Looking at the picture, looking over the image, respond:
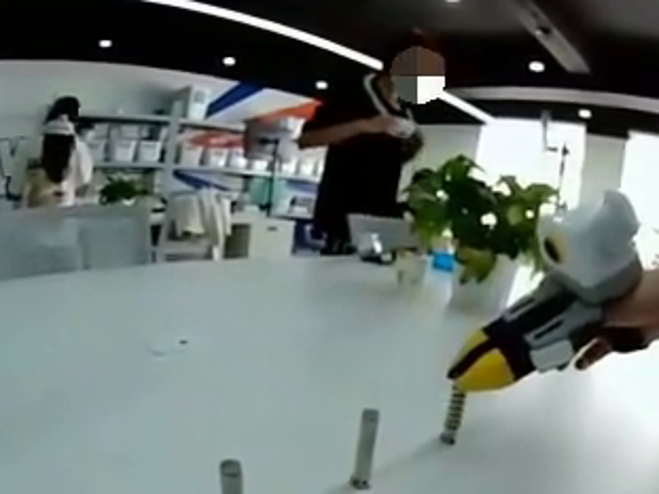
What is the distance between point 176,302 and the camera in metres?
0.775

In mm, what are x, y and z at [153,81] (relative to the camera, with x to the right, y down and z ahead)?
(-1781, -1773, 4147)

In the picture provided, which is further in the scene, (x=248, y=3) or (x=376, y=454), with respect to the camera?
(x=248, y=3)

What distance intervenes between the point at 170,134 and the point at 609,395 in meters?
4.262

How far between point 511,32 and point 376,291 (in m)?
3.567

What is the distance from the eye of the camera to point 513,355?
32.1 cm

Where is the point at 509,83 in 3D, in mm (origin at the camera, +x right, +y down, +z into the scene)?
(1786, -1797, 4218)

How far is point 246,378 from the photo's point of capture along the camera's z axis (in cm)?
46.6

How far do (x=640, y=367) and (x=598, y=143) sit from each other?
3.985 meters

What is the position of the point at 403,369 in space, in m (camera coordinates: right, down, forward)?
(0.091, 0.150, 0.530)

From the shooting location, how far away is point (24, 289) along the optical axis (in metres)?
0.794

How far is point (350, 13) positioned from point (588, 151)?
8.520 feet

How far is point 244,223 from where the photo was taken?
3.153 meters

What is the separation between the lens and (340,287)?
1.035m

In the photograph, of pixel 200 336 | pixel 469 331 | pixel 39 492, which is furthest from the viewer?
pixel 469 331

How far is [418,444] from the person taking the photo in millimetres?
350

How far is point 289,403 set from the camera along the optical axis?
1.344ft

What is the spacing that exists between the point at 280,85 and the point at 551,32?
277.2 cm

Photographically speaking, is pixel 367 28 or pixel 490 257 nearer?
pixel 490 257

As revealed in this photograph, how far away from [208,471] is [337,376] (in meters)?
0.232

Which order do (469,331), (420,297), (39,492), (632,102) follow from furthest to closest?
1. (632,102)
2. (420,297)
3. (469,331)
4. (39,492)

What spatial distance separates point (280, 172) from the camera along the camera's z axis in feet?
13.710

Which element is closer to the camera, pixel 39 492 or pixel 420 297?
pixel 39 492
